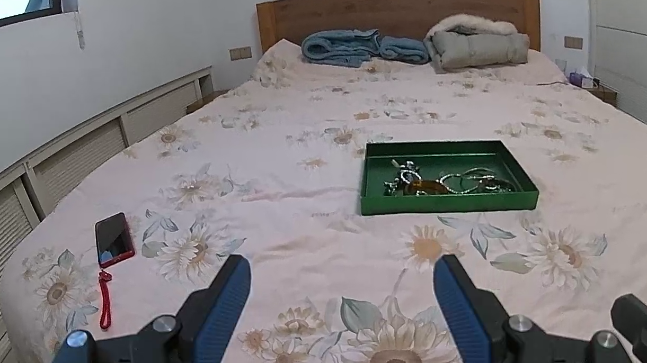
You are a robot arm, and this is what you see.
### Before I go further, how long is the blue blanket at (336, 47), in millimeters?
415 mm.

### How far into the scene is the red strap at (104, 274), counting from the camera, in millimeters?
414 mm.

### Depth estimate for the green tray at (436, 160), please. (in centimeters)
66.9 cm.

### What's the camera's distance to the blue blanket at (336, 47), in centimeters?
166.3 cm.

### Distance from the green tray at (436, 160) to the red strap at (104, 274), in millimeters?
674 mm.

